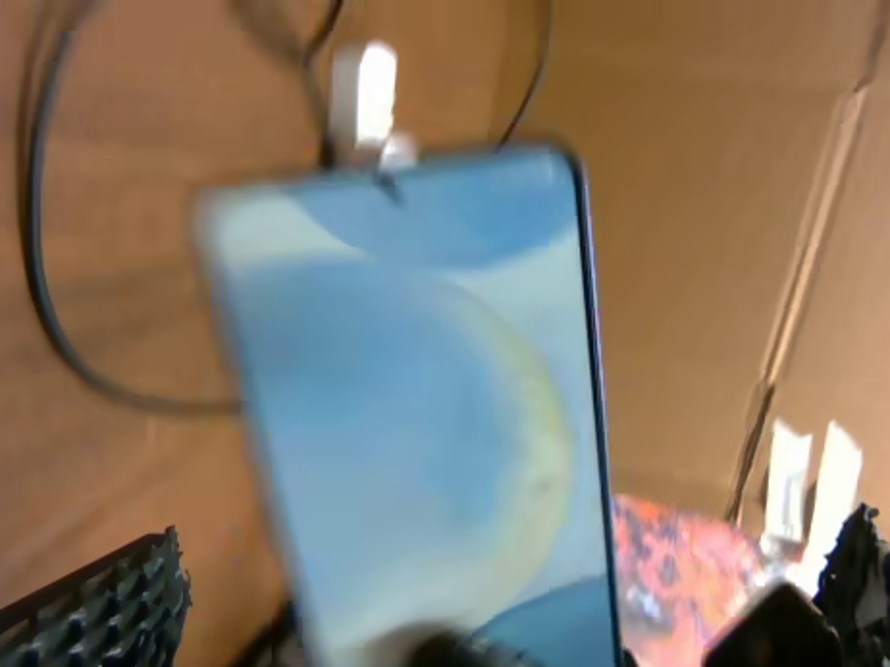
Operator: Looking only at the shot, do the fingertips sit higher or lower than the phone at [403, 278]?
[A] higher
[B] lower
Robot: B
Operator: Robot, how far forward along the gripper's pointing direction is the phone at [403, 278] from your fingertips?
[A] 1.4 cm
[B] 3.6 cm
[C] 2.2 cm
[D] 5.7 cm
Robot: D
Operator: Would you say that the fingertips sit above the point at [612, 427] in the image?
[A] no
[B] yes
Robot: A
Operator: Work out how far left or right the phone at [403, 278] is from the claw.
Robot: 1.8 cm to the left
